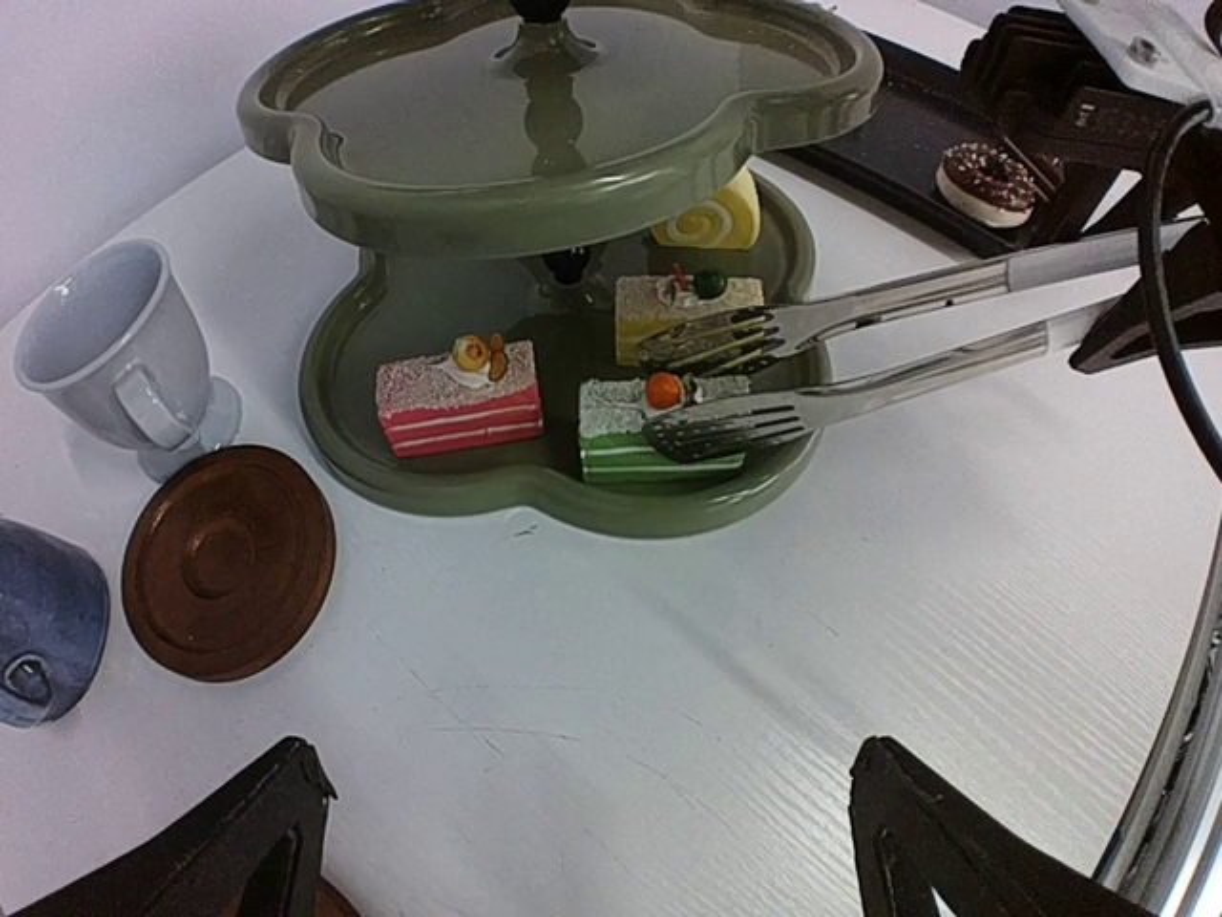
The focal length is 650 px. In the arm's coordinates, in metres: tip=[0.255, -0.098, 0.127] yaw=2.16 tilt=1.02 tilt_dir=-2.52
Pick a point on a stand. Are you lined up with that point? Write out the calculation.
Stand: pixel (478, 503)
Where the gripper would land if lowered vertically: (612, 806)
Error right in the image ≈ -0.052 m
Error up in the image ≈ 0.117 m
Image right, in the arm's axes = (cos(yaw), sin(yaw)) = (cos(2.16), sin(2.16)) = (-0.556, 0.831)
Image up, in the arm's axes = (-sin(yaw), cos(yaw)) = (-0.831, -0.556)
Move = error right * image right + error up * image up = -0.052 * (-0.556, 0.831) + 0.117 * (-0.831, -0.556) = (-0.068, -0.108) m
New position = tip + move = (0.255, -0.098) + (-0.068, -0.108) = (0.187, -0.206) m
Distance to move = sqrt((-0.068)^2 + (-0.108)^2) = 0.128 m
Lined up (within 0.02 m)? 0.128 >= 0.02, so no
